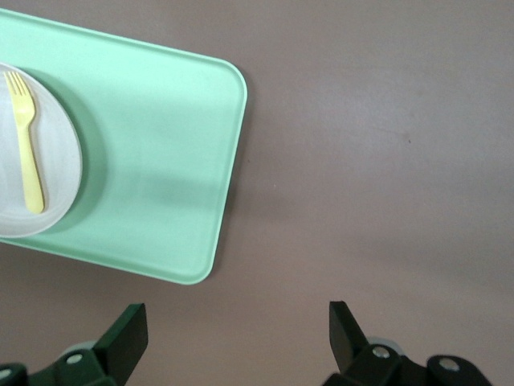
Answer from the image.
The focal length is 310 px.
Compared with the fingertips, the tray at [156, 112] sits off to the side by 101 mm left.
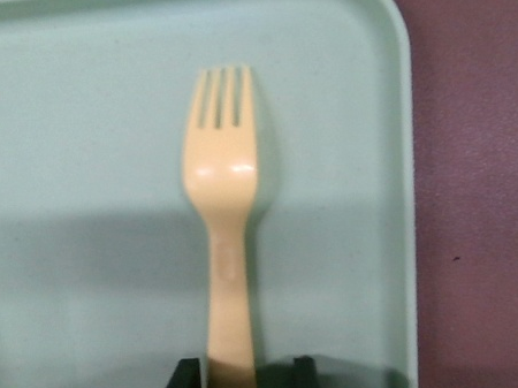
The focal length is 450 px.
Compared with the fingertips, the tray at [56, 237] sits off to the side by 73 mm left.
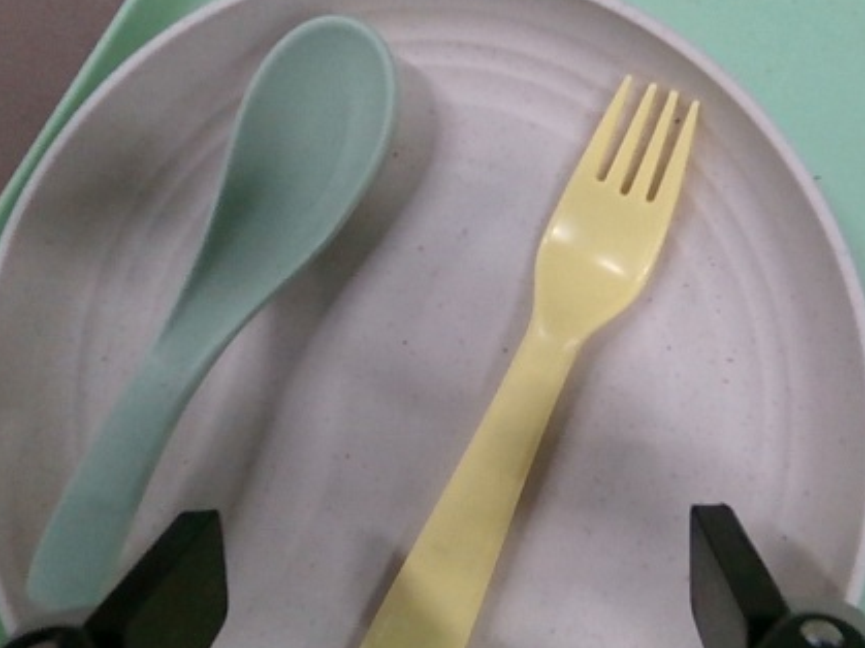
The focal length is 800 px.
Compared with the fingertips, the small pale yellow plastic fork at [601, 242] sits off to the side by 31 mm right.
